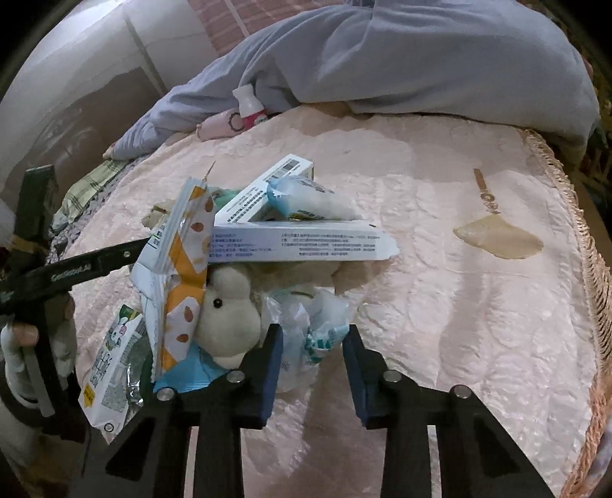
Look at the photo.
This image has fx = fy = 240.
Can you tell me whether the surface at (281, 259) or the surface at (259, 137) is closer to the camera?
surface at (281, 259)
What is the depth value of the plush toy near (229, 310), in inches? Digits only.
4.6
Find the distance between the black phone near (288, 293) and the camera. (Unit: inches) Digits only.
no black phone visible
